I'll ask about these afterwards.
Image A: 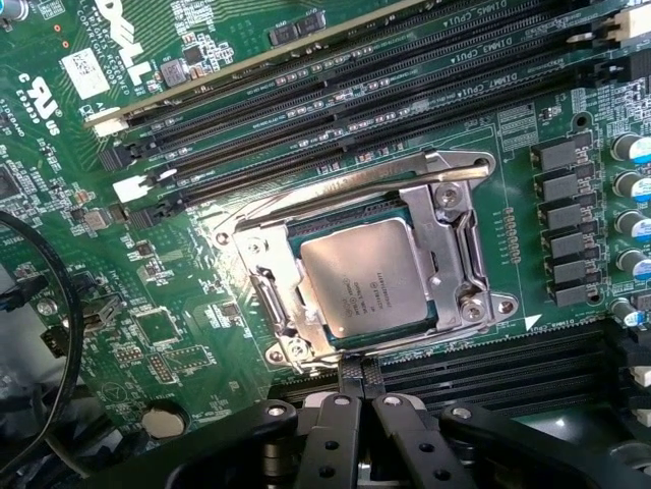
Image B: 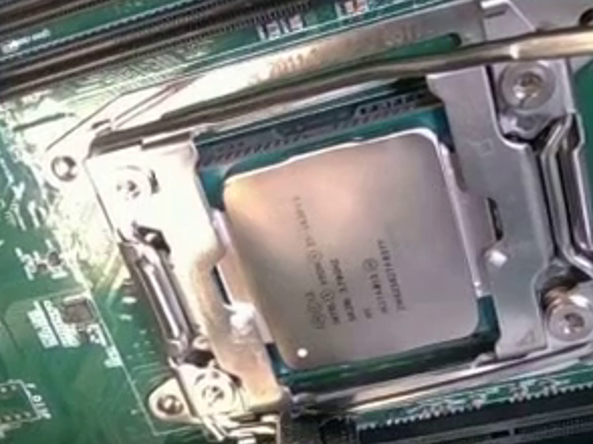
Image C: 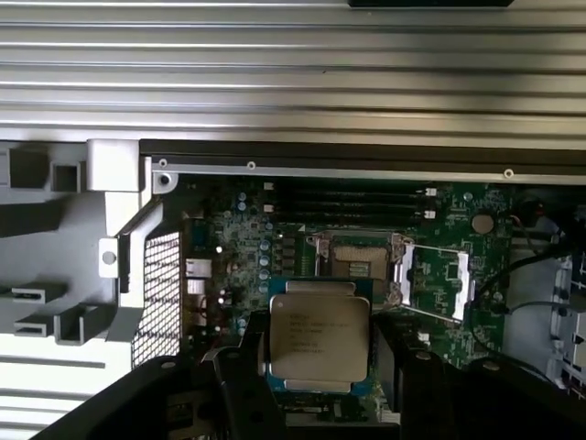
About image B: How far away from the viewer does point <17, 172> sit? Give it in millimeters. 148
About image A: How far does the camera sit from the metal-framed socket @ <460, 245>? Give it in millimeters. 139
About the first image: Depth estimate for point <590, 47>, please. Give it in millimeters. 108
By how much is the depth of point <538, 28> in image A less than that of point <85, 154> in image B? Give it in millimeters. 31
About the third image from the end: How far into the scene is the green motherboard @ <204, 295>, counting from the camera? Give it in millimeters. 163
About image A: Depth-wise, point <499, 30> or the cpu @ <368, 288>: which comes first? point <499, 30>
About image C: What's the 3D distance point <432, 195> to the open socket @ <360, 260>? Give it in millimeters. 90
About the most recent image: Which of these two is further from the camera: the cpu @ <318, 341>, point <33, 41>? point <33, 41>
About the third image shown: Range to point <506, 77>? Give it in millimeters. 353
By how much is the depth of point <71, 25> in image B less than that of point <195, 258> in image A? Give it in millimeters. 25
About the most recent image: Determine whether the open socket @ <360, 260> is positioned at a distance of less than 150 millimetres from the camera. No.
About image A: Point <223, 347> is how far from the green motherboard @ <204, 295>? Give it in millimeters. 26
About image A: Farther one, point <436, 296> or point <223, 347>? point <223, 347>
